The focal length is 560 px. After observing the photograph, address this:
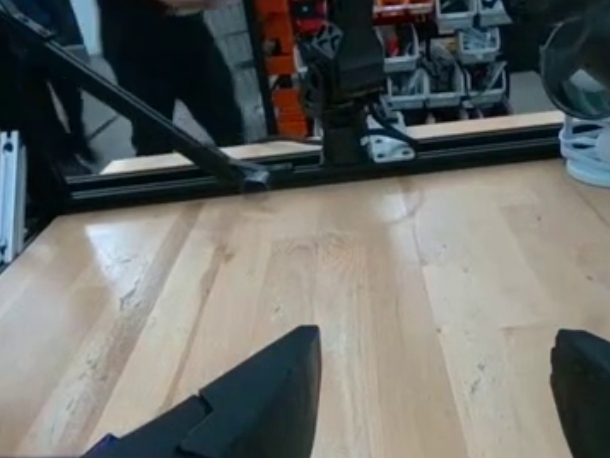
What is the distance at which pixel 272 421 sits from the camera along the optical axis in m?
0.075

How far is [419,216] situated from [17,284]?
1.322 ft

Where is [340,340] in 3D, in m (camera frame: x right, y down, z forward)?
(0.028, 0.084, 0.413)

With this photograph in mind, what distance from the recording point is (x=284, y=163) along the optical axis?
0.711 metres

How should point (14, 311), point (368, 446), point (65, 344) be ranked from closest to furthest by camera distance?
point (368, 446) < point (65, 344) < point (14, 311)

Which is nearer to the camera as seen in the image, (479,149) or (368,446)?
(368,446)

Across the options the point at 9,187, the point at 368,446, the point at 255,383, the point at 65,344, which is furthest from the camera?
the point at 9,187

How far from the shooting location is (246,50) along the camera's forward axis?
2.694 meters

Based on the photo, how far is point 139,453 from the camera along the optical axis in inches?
2.41

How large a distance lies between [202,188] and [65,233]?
0.522 feet

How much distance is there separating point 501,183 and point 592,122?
0.381 feet

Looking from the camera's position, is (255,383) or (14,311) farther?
(14,311)

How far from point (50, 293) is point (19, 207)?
0.154 m

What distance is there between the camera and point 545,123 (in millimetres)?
707

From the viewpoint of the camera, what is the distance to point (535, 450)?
0.969 feet

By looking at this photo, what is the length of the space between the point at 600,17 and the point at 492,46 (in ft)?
6.520

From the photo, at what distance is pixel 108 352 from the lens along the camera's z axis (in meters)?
0.450

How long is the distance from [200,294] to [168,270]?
0.064 m

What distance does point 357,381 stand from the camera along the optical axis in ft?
1.218

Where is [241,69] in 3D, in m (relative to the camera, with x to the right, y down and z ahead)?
(-0.291, -0.762, 2.740)

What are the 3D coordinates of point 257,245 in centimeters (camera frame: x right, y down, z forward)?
(-4.6, 1.7, 56.9)

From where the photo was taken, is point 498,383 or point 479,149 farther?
point 479,149

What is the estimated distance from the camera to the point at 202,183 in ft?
2.276
